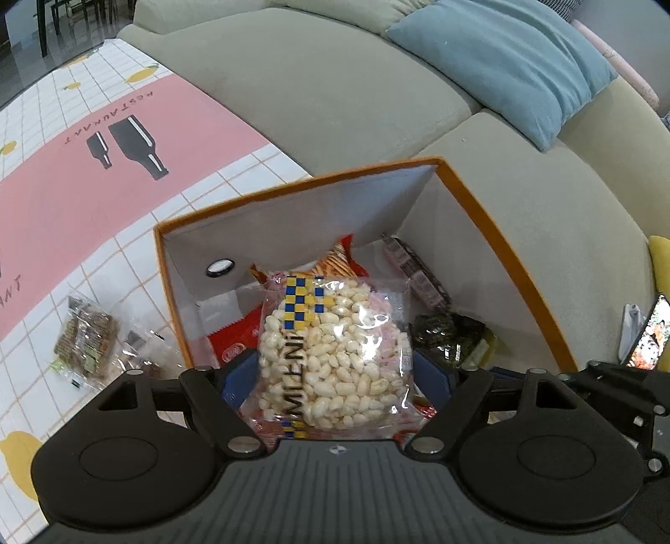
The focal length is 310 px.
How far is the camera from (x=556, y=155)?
492 millimetres

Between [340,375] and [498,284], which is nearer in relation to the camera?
[340,375]

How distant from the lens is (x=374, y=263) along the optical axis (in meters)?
0.304

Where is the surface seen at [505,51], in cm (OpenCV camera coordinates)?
(34.7, -46.3, 43.8)

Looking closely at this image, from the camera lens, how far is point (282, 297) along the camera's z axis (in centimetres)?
15.3

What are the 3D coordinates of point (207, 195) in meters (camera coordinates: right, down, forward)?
(-0.138, -0.091, 0.310)

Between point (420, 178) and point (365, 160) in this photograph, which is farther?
point (365, 160)

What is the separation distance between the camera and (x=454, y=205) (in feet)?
0.770

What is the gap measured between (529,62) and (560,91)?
8.7 centimetres

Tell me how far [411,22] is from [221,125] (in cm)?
51.4

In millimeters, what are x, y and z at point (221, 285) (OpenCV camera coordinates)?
(-93, 5, 245)

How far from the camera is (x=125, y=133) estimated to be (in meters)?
0.333

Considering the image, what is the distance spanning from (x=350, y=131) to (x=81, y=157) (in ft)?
1.277

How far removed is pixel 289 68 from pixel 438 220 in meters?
0.412

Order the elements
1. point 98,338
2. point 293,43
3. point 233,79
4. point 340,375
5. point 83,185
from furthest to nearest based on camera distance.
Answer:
point 293,43, point 233,79, point 83,185, point 98,338, point 340,375

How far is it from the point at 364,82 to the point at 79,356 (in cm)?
55.7

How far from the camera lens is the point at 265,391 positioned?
0.441 feet

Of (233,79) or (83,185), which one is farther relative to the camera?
(233,79)

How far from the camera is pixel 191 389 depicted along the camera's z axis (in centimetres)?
8.2

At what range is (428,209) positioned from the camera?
10.38 inches

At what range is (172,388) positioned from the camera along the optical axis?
0.085 meters

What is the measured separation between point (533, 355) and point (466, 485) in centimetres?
20.4

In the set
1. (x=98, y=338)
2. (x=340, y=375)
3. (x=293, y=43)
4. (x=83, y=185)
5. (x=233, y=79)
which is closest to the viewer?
(x=340, y=375)
